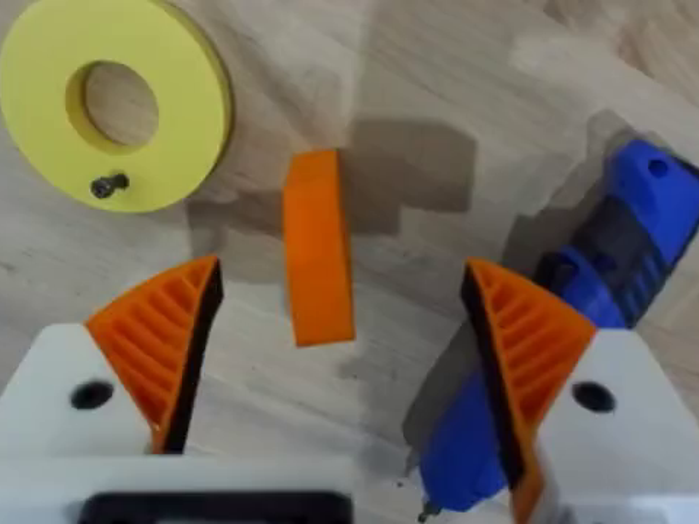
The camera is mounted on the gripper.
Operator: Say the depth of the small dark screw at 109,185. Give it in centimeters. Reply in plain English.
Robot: It's about 21 cm away.
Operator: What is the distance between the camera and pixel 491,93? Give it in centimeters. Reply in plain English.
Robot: Its depth is about 23 cm.
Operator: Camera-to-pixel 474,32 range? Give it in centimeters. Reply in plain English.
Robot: Estimated at 22 cm.
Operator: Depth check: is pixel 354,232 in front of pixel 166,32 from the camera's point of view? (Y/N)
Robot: N
